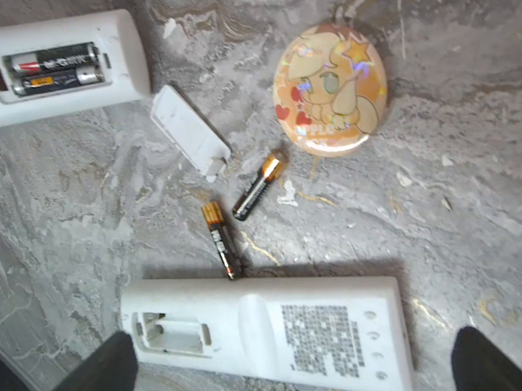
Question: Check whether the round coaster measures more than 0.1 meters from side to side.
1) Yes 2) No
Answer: 2

